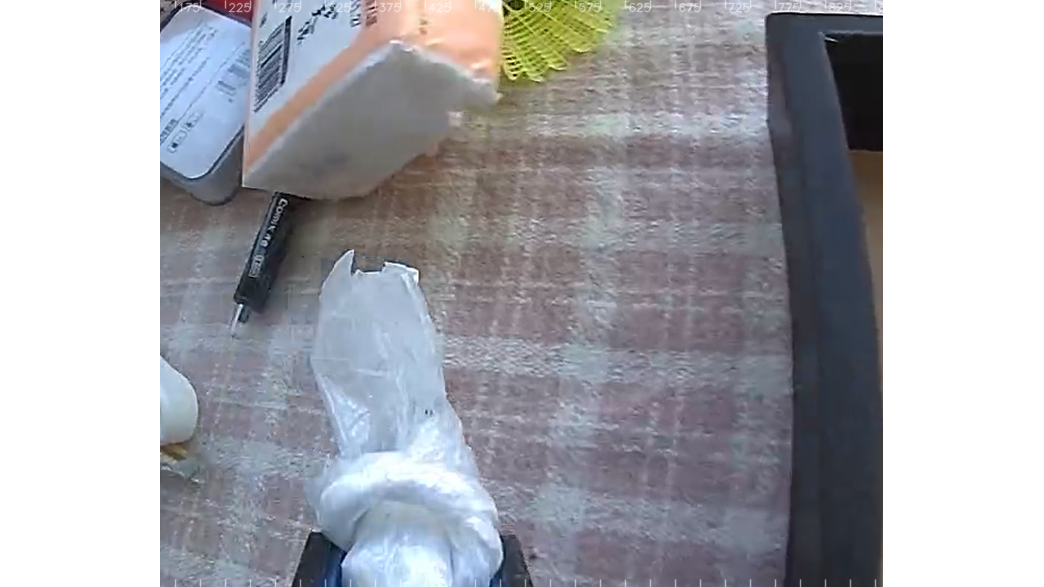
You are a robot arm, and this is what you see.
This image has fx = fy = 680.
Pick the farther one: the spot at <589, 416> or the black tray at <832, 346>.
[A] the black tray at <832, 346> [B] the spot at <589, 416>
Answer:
[B]
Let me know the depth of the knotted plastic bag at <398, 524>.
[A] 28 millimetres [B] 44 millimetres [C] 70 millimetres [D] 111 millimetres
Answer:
[D]
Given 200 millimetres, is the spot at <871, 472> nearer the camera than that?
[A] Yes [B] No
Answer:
[A]
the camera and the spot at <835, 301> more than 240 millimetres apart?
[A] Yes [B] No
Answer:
[B]
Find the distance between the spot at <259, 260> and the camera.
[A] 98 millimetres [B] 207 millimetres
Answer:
[B]
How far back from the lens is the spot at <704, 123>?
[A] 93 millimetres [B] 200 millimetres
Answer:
[B]
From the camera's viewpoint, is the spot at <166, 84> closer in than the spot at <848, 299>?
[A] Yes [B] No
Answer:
[B]
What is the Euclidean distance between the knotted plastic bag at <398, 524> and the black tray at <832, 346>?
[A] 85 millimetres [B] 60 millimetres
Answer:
[A]
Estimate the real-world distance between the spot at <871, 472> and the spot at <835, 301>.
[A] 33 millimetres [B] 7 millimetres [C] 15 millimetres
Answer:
[A]
